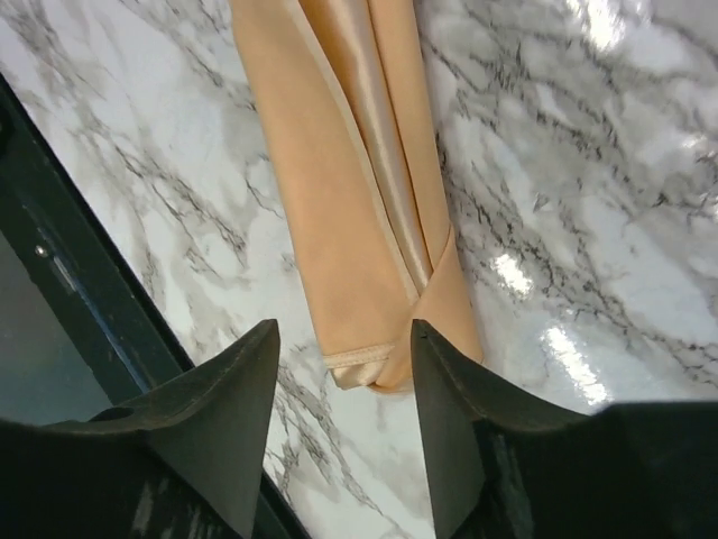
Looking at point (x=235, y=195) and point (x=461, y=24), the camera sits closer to point (x=461, y=24).
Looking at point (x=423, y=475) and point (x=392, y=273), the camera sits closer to point (x=392, y=273).
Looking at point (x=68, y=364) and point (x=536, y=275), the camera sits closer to point (x=536, y=275).
